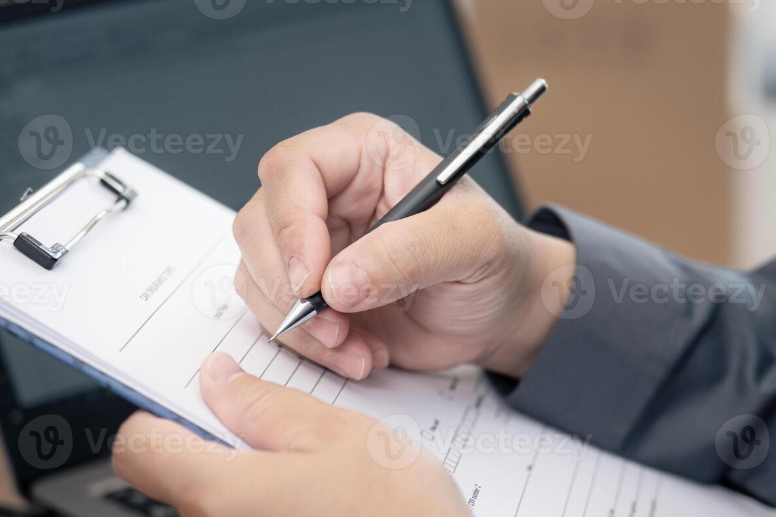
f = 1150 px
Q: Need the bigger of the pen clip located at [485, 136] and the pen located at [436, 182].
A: pen
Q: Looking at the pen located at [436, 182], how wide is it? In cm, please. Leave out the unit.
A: 0.9
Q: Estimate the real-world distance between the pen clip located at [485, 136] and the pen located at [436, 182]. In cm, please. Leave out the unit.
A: 2.5
